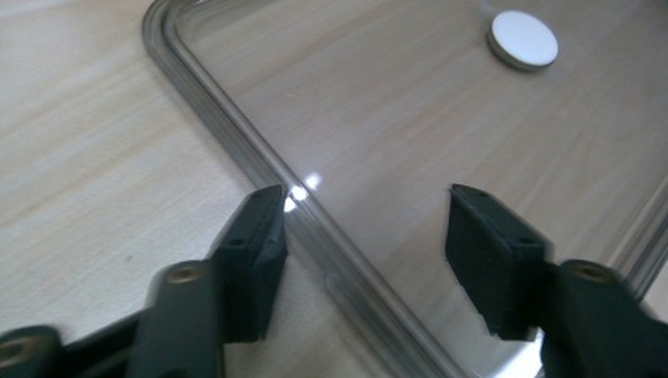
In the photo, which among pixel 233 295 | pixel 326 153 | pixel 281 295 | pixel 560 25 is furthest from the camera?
pixel 560 25

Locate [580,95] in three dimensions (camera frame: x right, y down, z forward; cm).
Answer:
(12.6, -4.8, 17.3)

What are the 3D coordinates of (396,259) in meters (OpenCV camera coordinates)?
(0.022, 0.025, 0.122)

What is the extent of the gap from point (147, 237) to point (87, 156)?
0.036 metres

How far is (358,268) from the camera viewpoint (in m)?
0.118

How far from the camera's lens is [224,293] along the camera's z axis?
0.066m

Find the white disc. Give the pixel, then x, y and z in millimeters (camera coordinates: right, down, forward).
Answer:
(523, 40), at (96, -76, 172)

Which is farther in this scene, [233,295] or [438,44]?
[438,44]

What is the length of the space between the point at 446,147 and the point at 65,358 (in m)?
0.135

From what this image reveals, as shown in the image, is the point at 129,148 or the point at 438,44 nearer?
the point at 129,148

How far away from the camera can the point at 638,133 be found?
0.558 ft

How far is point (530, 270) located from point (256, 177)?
0.090 m

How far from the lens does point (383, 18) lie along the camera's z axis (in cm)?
16.6

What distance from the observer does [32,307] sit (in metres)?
0.096

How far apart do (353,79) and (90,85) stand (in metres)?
0.101

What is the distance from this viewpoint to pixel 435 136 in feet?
0.477

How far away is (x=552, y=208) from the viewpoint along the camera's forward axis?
143 millimetres

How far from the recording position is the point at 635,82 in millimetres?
185
